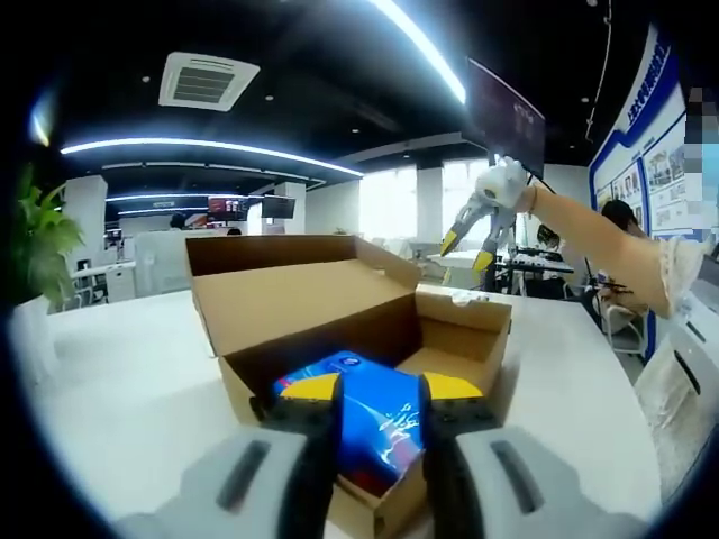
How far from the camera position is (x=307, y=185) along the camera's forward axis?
573.5 centimetres

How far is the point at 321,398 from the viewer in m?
0.09

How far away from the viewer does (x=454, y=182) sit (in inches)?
170.96

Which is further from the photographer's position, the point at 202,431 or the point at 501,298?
the point at 501,298

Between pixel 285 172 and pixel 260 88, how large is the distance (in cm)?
324.9

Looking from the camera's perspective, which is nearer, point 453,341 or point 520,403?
point 520,403

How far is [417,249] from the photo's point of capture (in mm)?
4633

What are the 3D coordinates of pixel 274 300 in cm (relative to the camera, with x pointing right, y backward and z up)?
(-11.1, -24.2, -2.9)

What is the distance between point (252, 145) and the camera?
3312 millimetres

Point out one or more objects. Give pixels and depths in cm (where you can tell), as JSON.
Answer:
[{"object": "box", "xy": [337, 314], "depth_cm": 25.2}, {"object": "blue pack", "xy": [378, 421], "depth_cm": 13.4}, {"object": "person", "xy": [619, 220]}]

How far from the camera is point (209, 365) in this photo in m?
0.27

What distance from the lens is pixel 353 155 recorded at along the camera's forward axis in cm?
466.3

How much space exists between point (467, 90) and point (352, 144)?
3.98 m

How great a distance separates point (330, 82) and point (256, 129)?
152.9 centimetres

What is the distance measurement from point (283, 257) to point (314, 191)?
6.16 meters

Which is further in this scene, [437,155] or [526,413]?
[437,155]

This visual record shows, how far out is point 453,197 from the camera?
14.386 ft

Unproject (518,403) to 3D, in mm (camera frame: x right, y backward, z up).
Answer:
(163, -206, -149)
